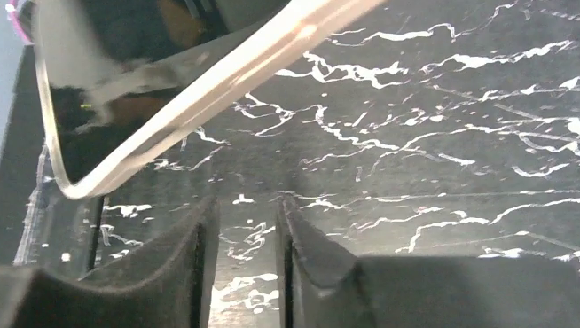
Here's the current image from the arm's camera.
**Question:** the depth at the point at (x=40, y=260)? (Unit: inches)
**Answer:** Around 13.1 in.

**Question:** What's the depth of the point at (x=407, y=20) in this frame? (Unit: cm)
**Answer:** Around 38.2 cm.

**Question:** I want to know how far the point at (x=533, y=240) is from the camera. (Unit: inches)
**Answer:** Around 11.9 in.

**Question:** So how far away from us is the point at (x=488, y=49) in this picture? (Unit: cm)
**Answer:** Around 36.2 cm.

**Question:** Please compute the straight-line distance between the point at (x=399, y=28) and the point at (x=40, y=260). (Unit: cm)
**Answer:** Around 40.1 cm.

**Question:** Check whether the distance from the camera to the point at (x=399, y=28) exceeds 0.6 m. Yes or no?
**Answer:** No.

